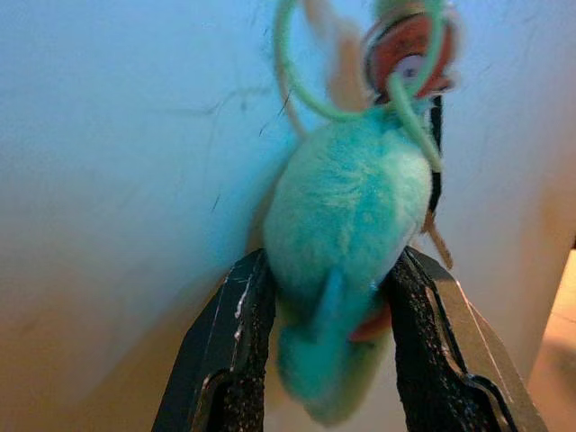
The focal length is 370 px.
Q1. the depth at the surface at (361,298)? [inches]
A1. The picture puts the surface at (361,298) at a depth of 3.4 inches.

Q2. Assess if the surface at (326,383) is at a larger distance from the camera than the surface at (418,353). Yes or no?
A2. Yes.

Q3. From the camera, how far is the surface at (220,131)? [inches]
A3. The picture puts the surface at (220,131) at a depth of 3.5 inches.

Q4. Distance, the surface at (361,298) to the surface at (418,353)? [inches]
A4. Going straight from the surface at (361,298) to the surface at (418,353) covers 0.7 inches.

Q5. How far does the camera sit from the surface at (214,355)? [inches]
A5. The camera sees the surface at (214,355) at a depth of 2.7 inches.

